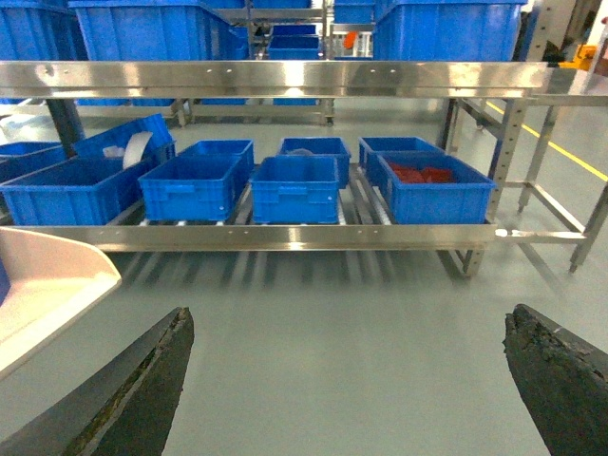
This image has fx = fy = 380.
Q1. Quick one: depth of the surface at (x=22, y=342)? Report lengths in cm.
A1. Estimated at 25.0 centimetres.

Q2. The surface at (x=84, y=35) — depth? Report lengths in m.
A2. Around 1.064 metres.

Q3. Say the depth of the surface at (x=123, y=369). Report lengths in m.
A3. It's about 0.076 metres away.

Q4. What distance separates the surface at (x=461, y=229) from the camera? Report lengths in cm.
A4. Somewhere near 139.0 centimetres.

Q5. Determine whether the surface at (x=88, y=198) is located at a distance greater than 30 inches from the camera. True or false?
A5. True.

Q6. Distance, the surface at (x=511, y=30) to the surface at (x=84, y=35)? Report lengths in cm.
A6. Around 120.3 centimetres.

